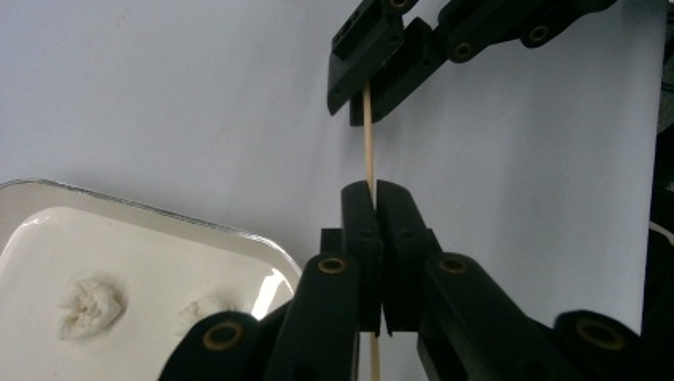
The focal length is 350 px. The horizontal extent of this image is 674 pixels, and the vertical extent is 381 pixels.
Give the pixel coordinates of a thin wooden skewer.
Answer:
(369, 134)

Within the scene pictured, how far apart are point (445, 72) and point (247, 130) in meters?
0.098

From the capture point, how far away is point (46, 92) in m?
0.172

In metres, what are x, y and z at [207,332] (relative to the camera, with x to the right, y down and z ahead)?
(-0.021, 0.023, 0.057)

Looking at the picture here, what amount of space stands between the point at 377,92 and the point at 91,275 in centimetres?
14.2

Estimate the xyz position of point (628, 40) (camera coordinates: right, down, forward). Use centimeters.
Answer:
(13.8, -7.1, 16.2)

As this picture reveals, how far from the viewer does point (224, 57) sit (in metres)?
0.172

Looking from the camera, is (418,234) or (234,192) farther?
(234,192)

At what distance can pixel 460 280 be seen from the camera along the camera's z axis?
0.064m

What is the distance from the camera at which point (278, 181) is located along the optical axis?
6.12 inches

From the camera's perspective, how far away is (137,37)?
17.8 centimetres

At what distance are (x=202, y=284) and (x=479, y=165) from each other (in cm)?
12.9

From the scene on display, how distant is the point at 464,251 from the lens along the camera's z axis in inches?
5.67

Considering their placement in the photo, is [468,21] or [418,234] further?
[468,21]

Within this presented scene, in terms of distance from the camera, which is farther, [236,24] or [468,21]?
[236,24]

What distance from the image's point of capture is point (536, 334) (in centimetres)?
5.1

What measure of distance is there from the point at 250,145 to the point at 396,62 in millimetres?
76

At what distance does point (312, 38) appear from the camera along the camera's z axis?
0.566ft
